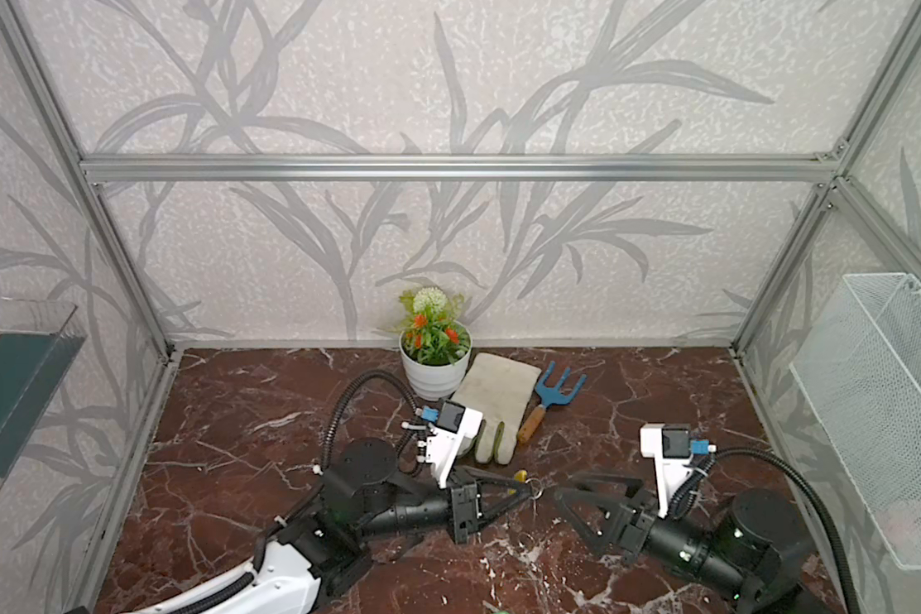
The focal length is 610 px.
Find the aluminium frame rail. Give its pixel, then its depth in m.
(94, 165), 0.959 m
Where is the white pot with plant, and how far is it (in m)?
(436, 341), 1.028 m
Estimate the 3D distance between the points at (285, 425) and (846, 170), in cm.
102.1
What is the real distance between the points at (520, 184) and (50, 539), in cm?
93.3
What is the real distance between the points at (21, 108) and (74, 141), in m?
0.081
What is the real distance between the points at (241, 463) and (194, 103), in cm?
57.7
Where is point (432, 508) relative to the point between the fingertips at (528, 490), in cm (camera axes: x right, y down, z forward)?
-10.9, 1.2, -4.6
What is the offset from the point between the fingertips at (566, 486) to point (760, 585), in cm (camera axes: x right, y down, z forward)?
14.0, 6.7, -14.1
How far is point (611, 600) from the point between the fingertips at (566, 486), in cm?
32.2
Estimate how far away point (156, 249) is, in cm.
110.8
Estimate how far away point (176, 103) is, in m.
0.910
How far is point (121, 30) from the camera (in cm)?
83.3
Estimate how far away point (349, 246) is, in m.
1.111
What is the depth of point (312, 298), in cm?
119.9
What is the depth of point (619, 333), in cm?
129.0
